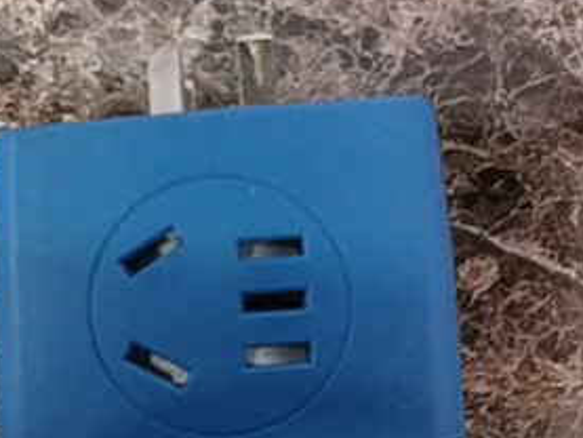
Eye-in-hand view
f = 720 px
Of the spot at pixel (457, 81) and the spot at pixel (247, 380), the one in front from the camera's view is the spot at pixel (247, 380).
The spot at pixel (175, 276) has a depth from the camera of 8.5 centimetres.
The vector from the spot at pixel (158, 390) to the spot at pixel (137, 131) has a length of 3.2 centimetres.
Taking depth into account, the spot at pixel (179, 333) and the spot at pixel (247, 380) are 1.0 centimetres apart.
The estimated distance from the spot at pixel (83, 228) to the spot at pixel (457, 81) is 9.6 centimetres.
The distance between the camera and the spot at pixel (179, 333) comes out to 8.4 centimetres.
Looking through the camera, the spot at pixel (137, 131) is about 8.7 centimetres away.
